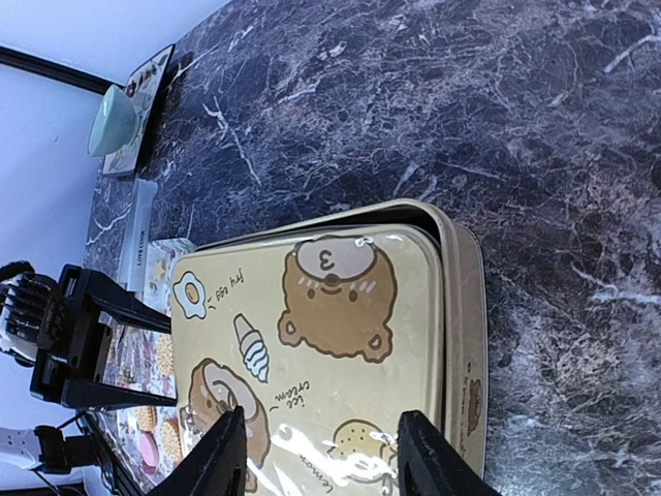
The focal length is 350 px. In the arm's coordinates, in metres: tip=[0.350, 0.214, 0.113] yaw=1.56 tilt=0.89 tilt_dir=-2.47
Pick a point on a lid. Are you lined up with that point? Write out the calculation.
Lid: pixel (320, 320)
Where the gripper would land if it went straight down: (386, 402)
Error right in the picture: about -0.029 m
Error up in the picture: about 0.032 m
Picture right, in the arm's axes = (cos(yaw), sin(yaw)) = (cos(1.56), sin(1.56)) = (0.011, 1.000)
Picture up, in the arm's axes = (-sin(yaw), cos(yaw)) = (-1.000, 0.011)
Move = error right * picture right + error up * picture up = -0.029 * (0.011, 1.000) + 0.032 * (-1.000, 0.011) = (-0.032, -0.029) m
Goal = tip + move = (0.350, 0.214) + (-0.032, -0.029) = (0.318, 0.185) m
Distance to move = sqrt((-0.032)^2 + (-0.029)^2) = 0.043 m
Lined up (within 0.02 m)? 0.043 >= 0.02, so no
